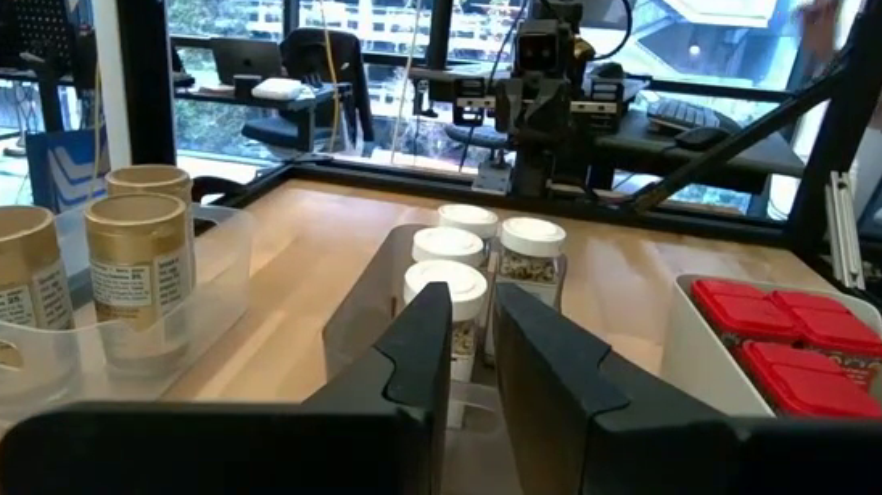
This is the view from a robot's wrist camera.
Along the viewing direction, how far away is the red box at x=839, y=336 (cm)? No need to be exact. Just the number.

30

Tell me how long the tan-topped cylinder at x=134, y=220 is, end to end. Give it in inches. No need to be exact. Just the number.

4

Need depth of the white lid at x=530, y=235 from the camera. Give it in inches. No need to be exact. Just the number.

14

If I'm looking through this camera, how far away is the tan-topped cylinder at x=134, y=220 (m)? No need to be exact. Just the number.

0.33

